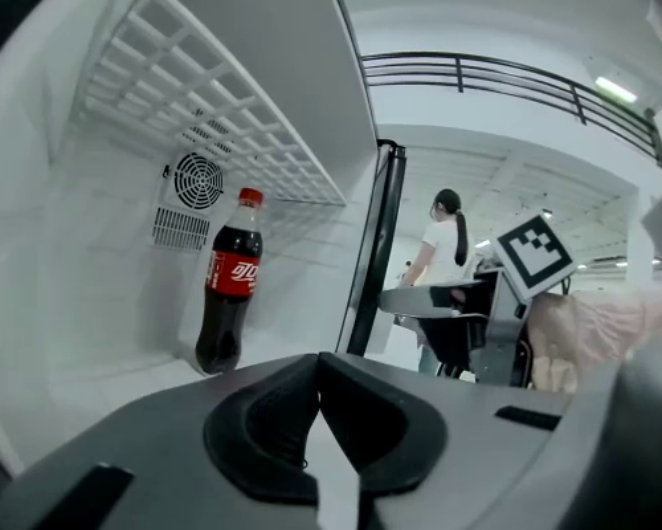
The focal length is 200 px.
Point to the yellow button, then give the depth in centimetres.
not in the image
